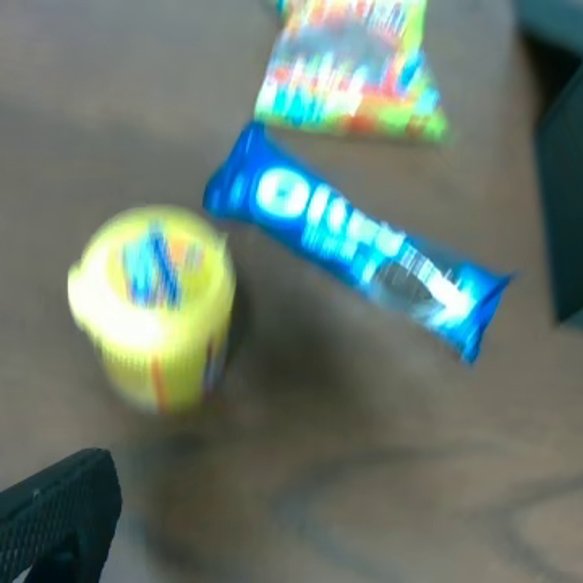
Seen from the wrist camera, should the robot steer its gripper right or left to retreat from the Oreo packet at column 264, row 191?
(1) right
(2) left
(1)
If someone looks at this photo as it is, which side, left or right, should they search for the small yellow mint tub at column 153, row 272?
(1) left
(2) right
(1)
